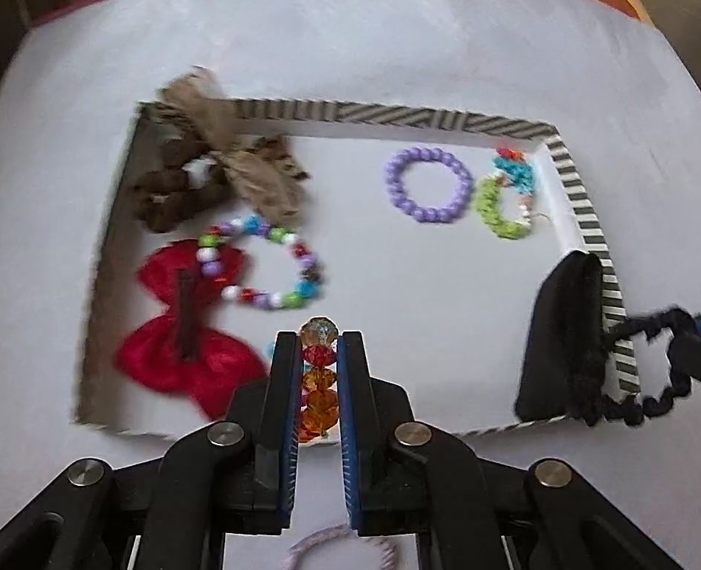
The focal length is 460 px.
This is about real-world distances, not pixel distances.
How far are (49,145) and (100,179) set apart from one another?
2.59 inches

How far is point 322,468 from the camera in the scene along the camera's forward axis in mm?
237

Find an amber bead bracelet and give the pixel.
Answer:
(316, 375)

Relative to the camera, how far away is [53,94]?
30.8cm

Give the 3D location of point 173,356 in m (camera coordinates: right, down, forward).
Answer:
(-0.096, 0.041, 0.236)

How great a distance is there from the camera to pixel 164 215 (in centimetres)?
24.8

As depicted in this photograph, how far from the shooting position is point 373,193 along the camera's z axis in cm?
31.7

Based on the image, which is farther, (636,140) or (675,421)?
(636,140)

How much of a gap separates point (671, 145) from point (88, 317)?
57.3 centimetres

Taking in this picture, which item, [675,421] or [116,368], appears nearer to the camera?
[116,368]

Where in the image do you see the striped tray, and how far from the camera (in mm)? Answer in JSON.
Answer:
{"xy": [395, 113], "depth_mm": 316}

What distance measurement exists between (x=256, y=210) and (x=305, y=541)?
202 millimetres

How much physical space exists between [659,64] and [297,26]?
0.450m

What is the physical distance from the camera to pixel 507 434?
0.851 ft

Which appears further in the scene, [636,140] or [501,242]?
[636,140]

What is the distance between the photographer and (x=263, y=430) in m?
0.080

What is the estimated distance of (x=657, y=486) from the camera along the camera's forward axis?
9.98 inches

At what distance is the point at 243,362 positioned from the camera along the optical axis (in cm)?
24.5

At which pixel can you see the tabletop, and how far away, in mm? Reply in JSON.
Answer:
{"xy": [395, 43], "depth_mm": 353}

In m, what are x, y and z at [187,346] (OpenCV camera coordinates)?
(-0.089, 0.035, 0.237)
